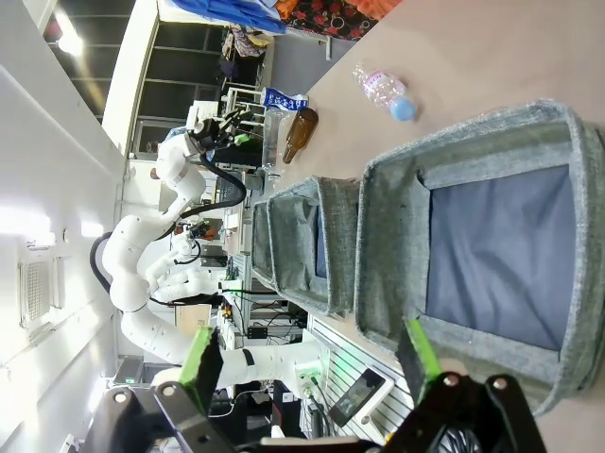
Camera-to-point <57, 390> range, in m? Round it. About 2.8 metres
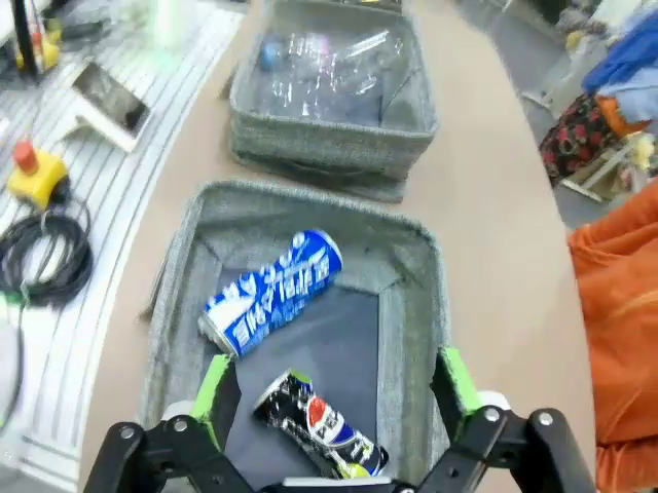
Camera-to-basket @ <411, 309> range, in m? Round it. About 0.4 metres
